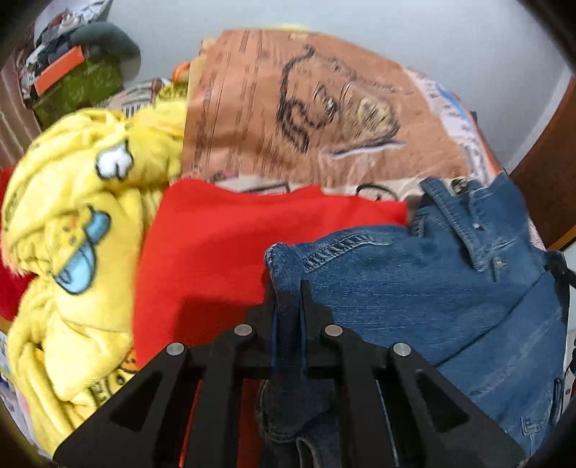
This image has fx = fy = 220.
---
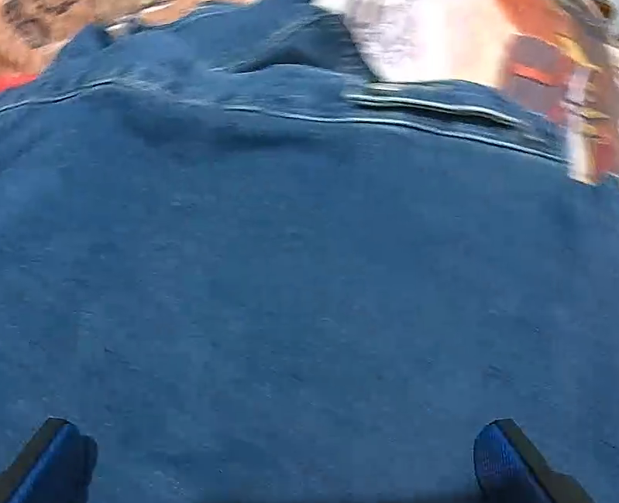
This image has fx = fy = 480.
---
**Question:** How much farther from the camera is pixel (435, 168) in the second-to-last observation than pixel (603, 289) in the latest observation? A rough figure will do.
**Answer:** 104 millimetres

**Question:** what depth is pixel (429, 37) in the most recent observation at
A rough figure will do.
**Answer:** 326 millimetres

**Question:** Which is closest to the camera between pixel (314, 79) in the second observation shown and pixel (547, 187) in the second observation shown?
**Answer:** Pixel (547, 187) in the second observation shown

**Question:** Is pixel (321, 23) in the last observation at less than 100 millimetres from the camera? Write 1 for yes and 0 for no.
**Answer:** 0

